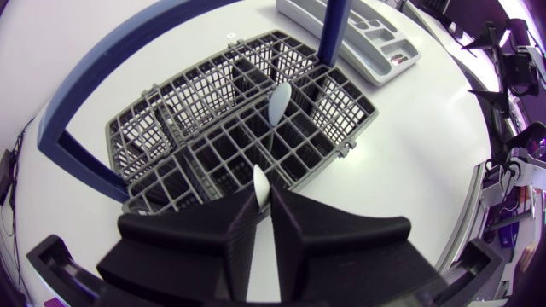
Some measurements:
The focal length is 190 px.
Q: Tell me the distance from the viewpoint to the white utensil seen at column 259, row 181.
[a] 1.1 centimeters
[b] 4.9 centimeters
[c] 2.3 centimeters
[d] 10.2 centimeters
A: [d]
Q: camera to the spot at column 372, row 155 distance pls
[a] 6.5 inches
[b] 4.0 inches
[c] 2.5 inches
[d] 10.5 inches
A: [d]
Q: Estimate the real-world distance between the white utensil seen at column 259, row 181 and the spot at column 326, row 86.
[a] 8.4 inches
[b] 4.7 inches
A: [b]
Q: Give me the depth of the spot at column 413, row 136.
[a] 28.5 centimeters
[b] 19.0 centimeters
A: [a]
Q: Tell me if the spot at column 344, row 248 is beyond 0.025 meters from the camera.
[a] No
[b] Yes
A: [b]
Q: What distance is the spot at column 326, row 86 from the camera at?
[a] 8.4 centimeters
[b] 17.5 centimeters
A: [b]
